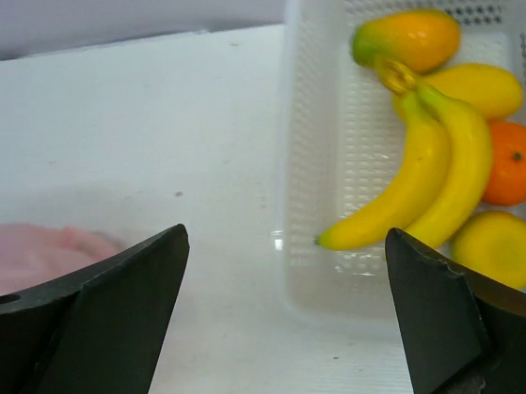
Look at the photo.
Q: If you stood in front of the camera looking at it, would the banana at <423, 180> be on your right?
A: no
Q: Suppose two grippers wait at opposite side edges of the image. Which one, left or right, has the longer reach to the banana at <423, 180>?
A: left
